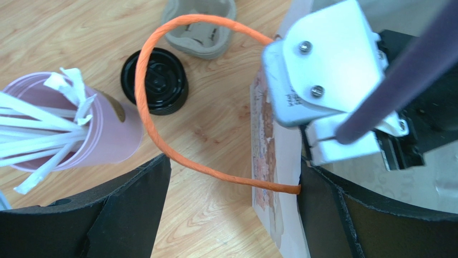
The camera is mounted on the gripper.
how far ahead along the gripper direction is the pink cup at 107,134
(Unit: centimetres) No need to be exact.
9 cm
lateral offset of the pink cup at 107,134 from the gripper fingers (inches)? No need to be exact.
left by 6 in
